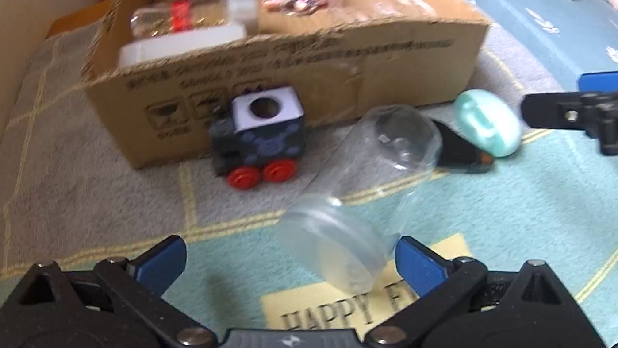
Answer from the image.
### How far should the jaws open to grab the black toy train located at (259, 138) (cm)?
roughly 4.9 cm

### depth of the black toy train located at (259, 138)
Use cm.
Looks like 16.6 cm.

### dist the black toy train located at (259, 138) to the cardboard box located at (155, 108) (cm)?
Around 5.9 cm, point to point.

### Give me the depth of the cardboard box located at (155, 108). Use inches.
Looks like 6.5 in.

